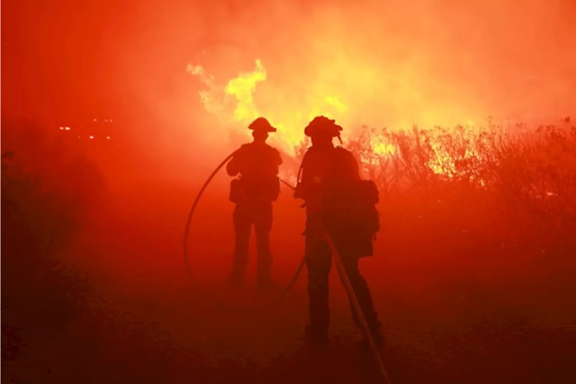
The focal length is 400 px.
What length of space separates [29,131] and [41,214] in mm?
7202

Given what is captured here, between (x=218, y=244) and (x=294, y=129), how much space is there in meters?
14.1

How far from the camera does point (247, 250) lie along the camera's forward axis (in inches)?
235

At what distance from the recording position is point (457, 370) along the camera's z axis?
11.8 ft

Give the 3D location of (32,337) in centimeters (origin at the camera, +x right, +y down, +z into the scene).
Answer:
(-251, 143, 396)

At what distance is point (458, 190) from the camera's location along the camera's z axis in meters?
9.23

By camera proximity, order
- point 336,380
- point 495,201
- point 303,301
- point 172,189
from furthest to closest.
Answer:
point 172,189
point 495,201
point 303,301
point 336,380

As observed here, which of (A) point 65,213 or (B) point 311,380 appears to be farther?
(A) point 65,213

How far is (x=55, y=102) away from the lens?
4384 cm

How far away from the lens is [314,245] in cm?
412

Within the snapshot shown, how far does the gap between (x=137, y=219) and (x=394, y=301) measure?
23.9 feet

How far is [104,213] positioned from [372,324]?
29.2 ft

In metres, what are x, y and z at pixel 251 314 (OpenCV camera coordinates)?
(-0.45, 1.50, 4.89)

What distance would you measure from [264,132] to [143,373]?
3715 millimetres

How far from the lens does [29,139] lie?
1312cm

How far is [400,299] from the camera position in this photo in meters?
5.34

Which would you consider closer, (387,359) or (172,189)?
(387,359)

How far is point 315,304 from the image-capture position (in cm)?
411

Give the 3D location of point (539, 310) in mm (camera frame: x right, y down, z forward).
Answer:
(2932, 1386, 4691)

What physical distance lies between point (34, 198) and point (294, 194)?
6478mm

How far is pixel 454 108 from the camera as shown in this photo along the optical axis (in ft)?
95.1

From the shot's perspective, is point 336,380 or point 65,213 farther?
point 65,213

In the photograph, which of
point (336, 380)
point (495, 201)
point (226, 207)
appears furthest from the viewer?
point (226, 207)
